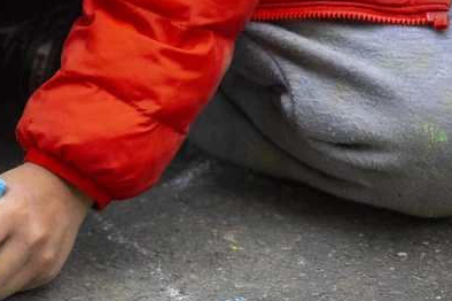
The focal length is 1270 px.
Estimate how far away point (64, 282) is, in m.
0.893
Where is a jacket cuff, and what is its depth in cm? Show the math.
Location: (70, 176)
Edge pixels: (29, 149), (110, 201)
Size in the image = √((110 − 29)² + (201 − 149)²) = 96 px
True size ≈ 6.5 cm
Distance from the camera = focal length × true size / size in the image = 1270 × 6.5 / 96 = 86.0 cm
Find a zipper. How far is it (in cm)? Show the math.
Location: (355, 16)
Edge pixels: (254, 14), (449, 18)
Size in the image = √((449 − 254)² + (18 − 14)²) = 195 px
True size ≈ 14.5 cm
Distance from the camera = focal length × true size / size in the image = 1270 × 14.5 / 195 = 94.4 cm
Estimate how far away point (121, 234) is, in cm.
96.9
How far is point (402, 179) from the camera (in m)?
0.944
